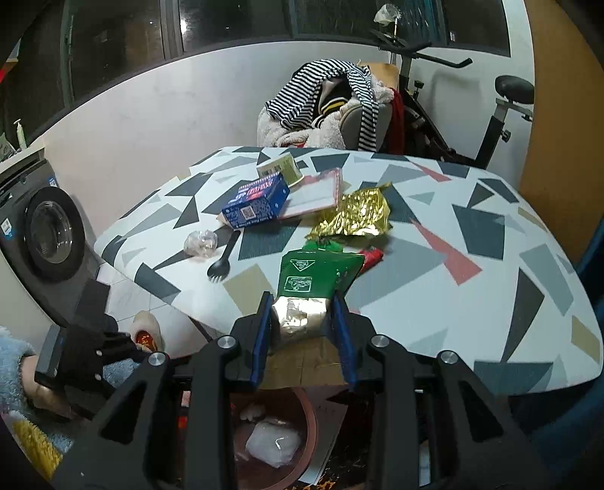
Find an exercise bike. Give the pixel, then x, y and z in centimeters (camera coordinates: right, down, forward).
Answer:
(489, 143), at (77.8, -40.8, 66.1)

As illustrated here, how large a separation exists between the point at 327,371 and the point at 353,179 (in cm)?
41.7

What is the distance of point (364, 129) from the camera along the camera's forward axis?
0.758m

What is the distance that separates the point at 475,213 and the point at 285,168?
35.3cm

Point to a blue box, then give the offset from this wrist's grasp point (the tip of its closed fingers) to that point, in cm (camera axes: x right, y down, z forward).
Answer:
[257, 200], offset (-6.3, -9.4, 18.6)

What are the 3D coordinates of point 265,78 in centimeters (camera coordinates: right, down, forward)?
(-19.6, -88.8, 103.0)

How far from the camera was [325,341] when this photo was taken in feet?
0.329

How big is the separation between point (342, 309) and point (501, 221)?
1.314ft

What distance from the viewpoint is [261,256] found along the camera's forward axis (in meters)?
0.301

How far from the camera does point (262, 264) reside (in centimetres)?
28.9

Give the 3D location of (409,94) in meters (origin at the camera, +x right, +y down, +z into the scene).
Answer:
(0.564, -0.775, 0.941)

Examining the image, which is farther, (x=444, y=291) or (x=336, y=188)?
(x=336, y=188)

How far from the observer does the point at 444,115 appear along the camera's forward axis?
1.040m

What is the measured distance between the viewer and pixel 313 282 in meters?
0.114

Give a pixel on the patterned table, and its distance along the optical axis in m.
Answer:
[472,302], 0.198 m

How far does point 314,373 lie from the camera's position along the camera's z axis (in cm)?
10.8

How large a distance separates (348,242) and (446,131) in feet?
4.258

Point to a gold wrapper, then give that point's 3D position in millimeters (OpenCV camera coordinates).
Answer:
[355, 215], at (71, -35, 305)

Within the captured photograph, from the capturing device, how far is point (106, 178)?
92.0cm

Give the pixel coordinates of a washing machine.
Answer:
(49, 234)

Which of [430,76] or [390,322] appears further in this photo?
[430,76]

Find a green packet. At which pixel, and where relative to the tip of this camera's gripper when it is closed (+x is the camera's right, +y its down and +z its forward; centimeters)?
[313, 271], offset (0.5, -2.1, -1.1)

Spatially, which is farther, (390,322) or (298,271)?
(390,322)
